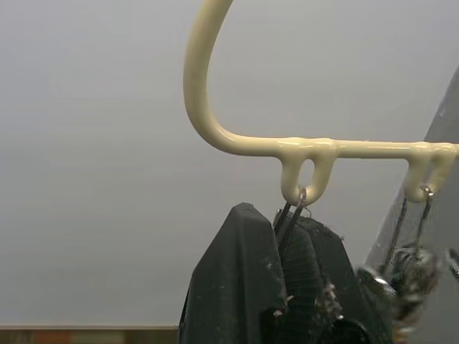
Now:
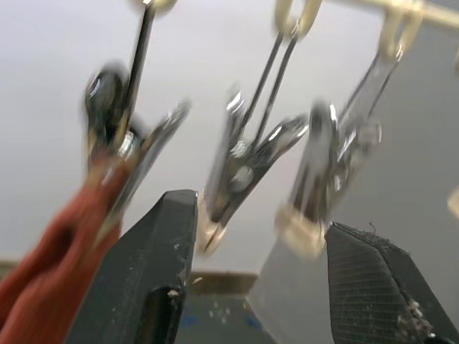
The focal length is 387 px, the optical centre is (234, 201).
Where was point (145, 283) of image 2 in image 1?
on the gripper
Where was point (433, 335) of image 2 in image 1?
on the gripper
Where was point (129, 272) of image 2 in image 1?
on the gripper
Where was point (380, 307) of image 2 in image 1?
on the gripper
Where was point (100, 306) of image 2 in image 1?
on the gripper
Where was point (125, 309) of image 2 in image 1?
on the gripper
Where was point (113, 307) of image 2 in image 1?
on the gripper
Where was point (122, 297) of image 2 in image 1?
on the gripper
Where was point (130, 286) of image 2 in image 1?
on the gripper
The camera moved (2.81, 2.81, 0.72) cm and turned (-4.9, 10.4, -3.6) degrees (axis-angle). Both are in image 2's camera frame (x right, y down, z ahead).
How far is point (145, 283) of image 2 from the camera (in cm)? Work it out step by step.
Match in image 1: it moves with the camera, so can't triangulate
Depth by eye ≈ 6.6 cm
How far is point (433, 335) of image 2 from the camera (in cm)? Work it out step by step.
Match in image 1: it moves with the camera, so can't triangulate
Depth by eye ≈ 6.3 cm
